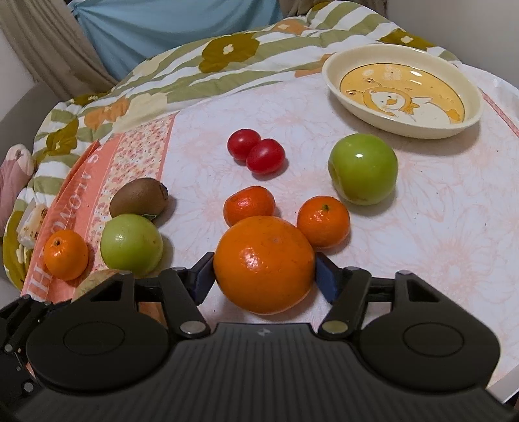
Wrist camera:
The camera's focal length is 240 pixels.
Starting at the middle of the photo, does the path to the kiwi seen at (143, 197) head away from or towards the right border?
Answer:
away from
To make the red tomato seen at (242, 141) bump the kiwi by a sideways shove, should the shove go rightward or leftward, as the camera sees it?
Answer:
leftward
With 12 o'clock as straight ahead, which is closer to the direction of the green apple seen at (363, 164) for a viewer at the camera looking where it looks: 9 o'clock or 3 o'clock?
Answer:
3 o'clock
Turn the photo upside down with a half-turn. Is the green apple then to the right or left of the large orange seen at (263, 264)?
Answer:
left
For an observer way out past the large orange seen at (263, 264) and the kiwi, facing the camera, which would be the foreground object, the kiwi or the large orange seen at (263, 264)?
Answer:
the kiwi
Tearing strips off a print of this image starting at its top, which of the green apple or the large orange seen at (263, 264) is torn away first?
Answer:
the green apple
